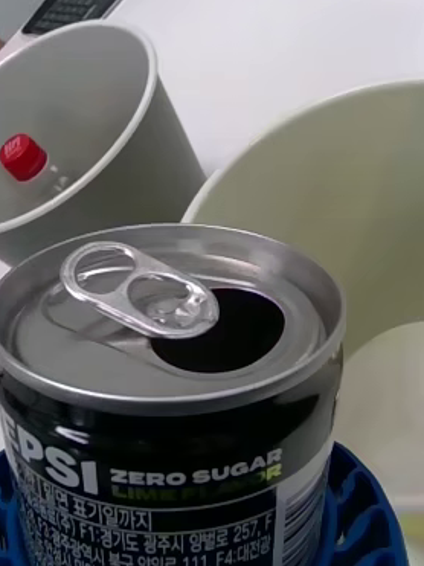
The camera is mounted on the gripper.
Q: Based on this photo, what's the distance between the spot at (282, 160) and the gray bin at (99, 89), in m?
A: 0.239
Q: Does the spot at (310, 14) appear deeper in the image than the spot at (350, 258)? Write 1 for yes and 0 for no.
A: 1
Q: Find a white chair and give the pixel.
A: not in the image
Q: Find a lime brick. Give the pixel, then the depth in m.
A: no lime brick in this image
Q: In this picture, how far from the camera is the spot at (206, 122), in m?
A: 0.690
